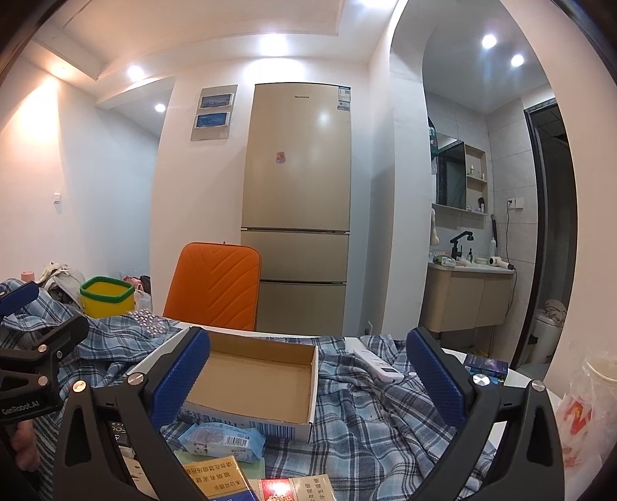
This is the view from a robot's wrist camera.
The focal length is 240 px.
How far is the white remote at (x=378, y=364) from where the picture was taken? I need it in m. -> 0.341 metres.
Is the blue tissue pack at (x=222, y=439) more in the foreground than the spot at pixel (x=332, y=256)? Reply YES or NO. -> YES.
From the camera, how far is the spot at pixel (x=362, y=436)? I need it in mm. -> 215 millimetres.
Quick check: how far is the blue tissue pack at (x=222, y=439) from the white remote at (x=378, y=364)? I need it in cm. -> 26.1 centimetres.
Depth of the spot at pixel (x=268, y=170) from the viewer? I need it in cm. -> 107.0 centimetres.
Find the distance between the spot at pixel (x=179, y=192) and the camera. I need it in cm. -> 155.1 centimetres.
